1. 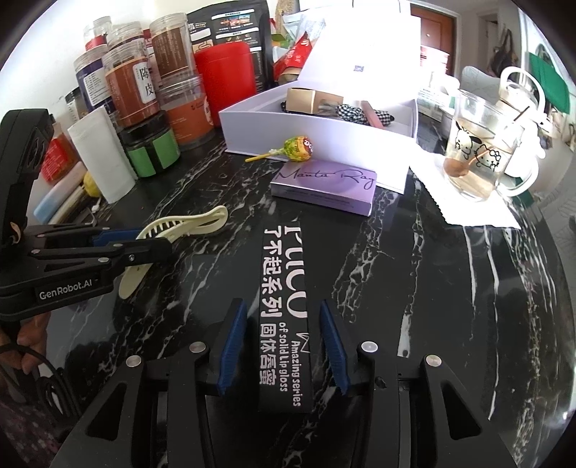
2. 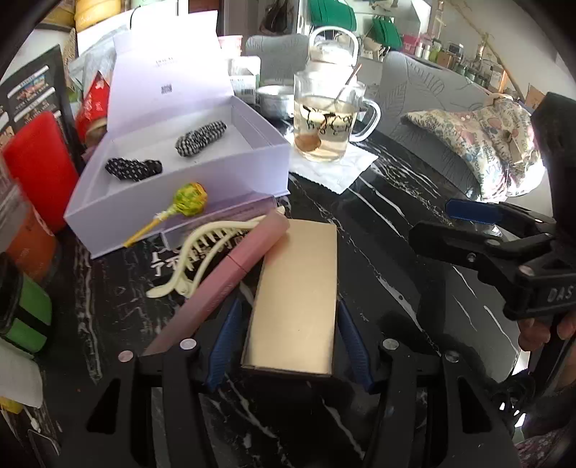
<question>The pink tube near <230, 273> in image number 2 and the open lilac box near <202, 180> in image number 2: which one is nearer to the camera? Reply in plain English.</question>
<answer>The pink tube.</answer>
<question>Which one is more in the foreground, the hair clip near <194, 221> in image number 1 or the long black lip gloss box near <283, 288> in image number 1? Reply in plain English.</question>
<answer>I'd say the long black lip gloss box.</answer>
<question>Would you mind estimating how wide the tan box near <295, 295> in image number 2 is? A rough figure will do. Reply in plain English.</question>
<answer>Close to 5 centimeters.</answer>
